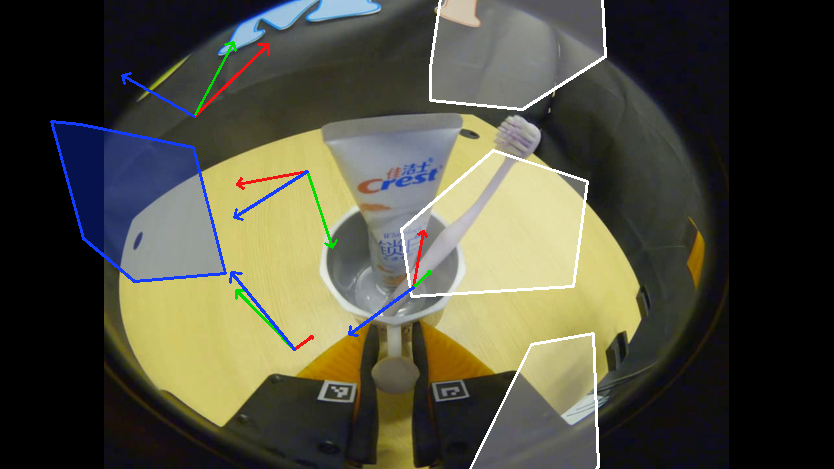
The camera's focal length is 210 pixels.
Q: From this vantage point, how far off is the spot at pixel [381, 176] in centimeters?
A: 6.3 cm
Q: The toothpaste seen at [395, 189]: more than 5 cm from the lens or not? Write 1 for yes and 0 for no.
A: 1
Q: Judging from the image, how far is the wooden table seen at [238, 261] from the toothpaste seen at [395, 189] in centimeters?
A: 25.8 cm
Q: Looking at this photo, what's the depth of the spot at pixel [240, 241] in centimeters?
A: 20.9 cm
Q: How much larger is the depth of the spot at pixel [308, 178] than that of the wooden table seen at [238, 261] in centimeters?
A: 10.4 cm
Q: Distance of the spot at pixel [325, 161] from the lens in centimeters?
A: 32.8 cm
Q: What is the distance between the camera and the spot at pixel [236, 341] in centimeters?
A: 13.5 cm
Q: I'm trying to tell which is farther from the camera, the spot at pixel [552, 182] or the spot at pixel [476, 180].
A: the spot at pixel [552, 182]
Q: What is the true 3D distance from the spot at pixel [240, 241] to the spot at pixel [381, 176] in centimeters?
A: 27.1 cm
